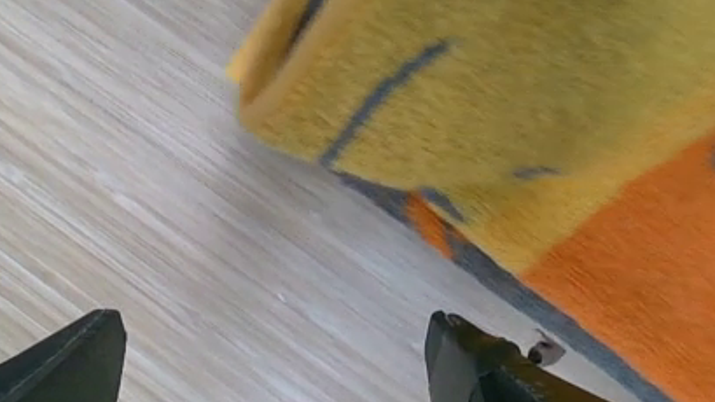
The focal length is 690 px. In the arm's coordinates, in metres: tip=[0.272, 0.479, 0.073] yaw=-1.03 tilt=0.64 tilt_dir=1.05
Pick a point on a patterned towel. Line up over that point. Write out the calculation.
Patterned towel: at (555, 39)
Where the gripper would land: (339, 250)
Error right in the image ~ 0.050 m
Error up in the image ~ 0.061 m
Image right, in the arm's axes = (cos(yaw), sin(yaw)) = (cos(-1.03), sin(-1.03)) = (0.515, -0.857)
Image up, in the arm's axes = (-sin(yaw), cos(yaw)) = (0.857, 0.515)
Move = error right * image right + error up * image up = 0.050 * (0.515, -0.857) + 0.061 * (0.857, 0.515) = (0.078, -0.011) m
New position = tip + move = (0.272, 0.479) + (0.078, -0.011) = (0.350, 0.468) m
Distance to move = sqrt(0.078**2 + (-0.011)**2) = 0.079 m
Already lined up (within 0.02 m)? 0.079 >= 0.02, so no
